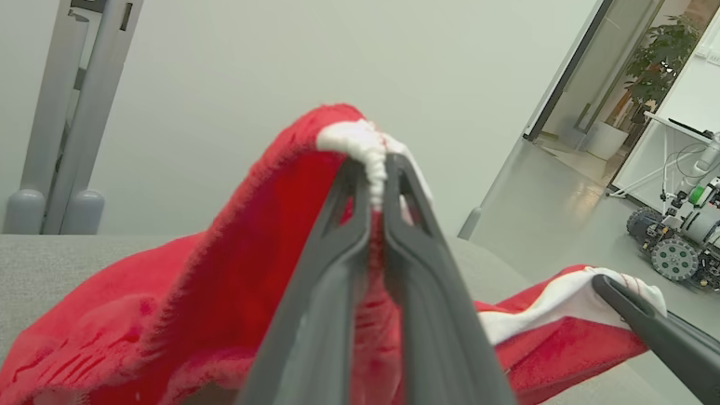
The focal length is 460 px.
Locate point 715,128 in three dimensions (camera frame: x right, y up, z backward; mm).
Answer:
(2601, 536, -3195)

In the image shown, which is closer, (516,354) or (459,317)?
(459,317)

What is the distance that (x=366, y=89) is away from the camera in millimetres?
788

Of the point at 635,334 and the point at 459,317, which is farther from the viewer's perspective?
the point at 635,334

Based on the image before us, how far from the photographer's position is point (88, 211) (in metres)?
0.632

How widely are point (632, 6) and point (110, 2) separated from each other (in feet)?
14.805

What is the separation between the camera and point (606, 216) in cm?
305.5

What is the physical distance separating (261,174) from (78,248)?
30.9 cm

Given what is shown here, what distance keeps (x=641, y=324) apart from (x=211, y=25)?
0.562 m

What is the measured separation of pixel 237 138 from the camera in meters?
0.698

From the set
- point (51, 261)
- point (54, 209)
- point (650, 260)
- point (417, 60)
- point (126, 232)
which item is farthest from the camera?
point (650, 260)

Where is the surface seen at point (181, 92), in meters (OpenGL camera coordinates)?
(-0.243, 0.150, -0.606)

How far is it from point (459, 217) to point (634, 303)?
0.979 metres

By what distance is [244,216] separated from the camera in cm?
11.8

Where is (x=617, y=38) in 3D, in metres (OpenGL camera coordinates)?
(2.323, 1.468, -3.892)

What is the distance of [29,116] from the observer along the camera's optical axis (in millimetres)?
520

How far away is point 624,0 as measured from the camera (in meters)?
3.805

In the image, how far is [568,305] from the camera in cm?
23.7

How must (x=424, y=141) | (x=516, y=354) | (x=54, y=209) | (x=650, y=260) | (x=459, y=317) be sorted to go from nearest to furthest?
(x=459, y=317), (x=516, y=354), (x=54, y=209), (x=424, y=141), (x=650, y=260)

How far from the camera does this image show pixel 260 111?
693 mm

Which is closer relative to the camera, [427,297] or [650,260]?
[427,297]

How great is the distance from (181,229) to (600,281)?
0.650 m

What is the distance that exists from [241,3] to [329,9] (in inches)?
5.55
